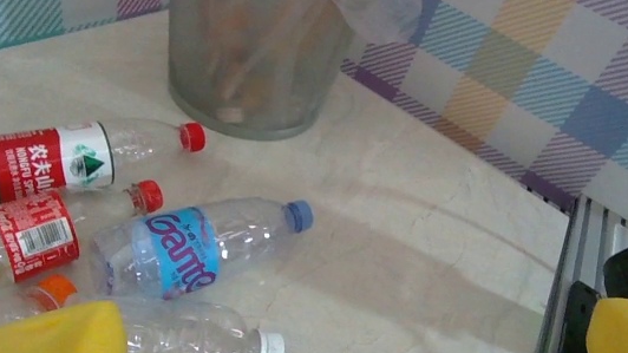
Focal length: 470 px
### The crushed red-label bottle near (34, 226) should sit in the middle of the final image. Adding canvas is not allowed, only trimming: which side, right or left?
right

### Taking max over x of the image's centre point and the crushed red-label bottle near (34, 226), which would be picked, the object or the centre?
the centre

